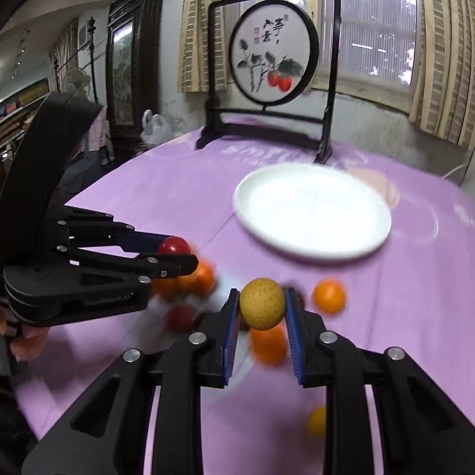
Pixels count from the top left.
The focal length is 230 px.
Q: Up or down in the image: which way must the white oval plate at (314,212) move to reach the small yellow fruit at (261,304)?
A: down
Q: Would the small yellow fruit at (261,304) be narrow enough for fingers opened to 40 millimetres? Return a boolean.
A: true
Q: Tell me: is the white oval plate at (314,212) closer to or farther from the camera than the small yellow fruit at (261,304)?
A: farther
